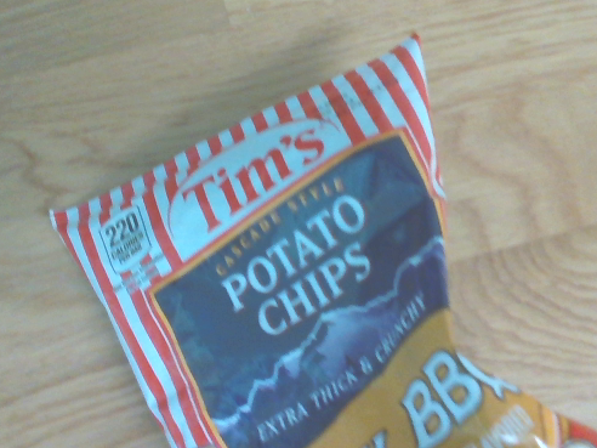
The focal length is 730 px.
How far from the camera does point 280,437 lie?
0.222 meters

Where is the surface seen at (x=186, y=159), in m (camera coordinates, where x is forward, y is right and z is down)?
(0.253, -0.039, -0.022)

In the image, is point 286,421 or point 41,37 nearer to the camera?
point 286,421

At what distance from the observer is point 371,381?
21.0 cm

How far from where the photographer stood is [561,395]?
0.882 feet

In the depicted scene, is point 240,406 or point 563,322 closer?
point 240,406

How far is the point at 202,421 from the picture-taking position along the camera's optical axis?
0.761 ft

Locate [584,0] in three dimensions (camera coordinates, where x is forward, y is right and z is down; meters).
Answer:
(0.296, 0.113, -0.088)

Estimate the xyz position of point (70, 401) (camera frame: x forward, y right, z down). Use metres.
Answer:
(0.255, -0.079, 0.061)

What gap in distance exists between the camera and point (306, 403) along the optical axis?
22.0 cm

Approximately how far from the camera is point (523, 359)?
0.885ft

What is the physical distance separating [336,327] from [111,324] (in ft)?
0.290

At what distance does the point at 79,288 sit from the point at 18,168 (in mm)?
50

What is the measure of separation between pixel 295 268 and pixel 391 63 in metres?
0.071

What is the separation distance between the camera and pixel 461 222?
27.6 cm

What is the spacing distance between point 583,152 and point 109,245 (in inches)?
7.05

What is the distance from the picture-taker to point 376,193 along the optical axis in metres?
0.218

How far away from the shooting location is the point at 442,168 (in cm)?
28.0

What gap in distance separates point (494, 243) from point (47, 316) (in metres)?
0.164

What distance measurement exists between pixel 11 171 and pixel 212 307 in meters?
0.097
